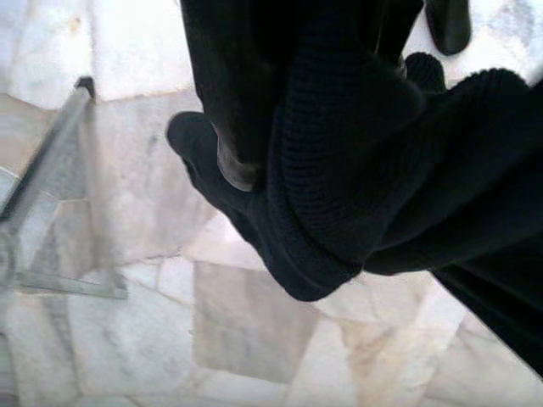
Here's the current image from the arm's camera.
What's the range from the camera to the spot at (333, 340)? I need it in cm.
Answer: Looks like 75.2 cm.
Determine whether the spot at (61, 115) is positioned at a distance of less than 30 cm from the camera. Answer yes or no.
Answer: no
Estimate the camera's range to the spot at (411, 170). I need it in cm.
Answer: Close to 6.5 cm.
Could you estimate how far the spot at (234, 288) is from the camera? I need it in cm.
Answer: 72.4 cm, roughly.
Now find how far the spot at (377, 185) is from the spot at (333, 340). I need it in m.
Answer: I'd say 0.757 m.
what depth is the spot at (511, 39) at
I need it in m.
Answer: 0.581 m from the camera.
